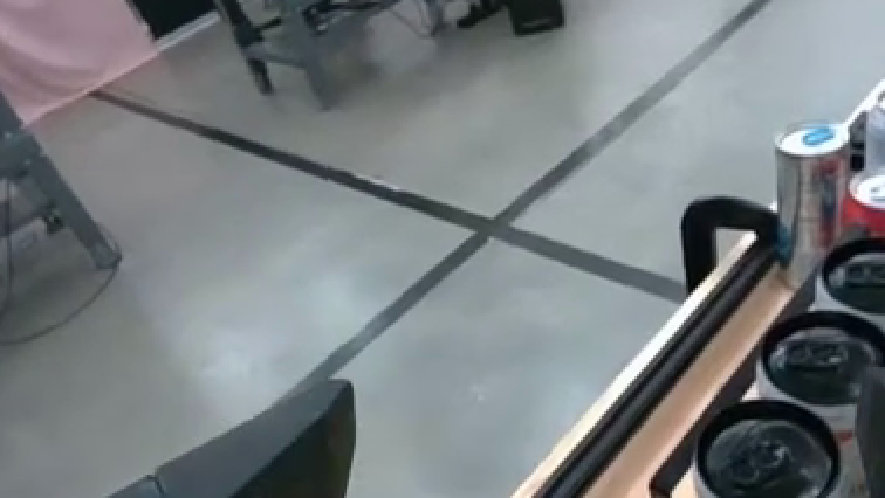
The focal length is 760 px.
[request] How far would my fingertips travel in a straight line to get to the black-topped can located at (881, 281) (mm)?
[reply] Approximately 288 millimeters.
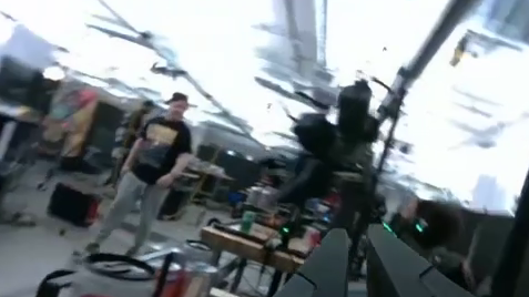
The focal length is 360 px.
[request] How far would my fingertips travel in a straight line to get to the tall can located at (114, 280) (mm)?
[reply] Approximately 220 millimeters.
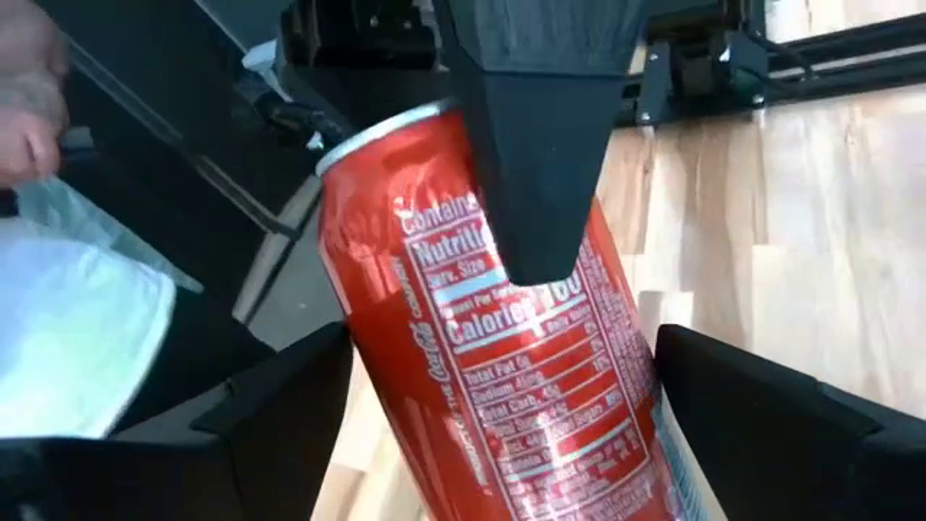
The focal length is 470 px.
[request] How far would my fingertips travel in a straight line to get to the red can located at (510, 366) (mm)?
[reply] Approximately 21 millimeters.
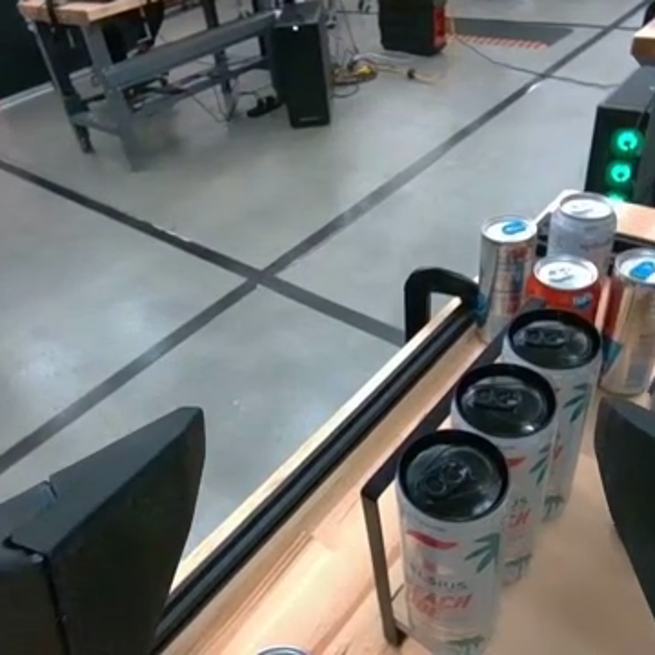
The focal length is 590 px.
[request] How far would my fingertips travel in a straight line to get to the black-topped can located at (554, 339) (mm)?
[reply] Approximately 277 millimeters.
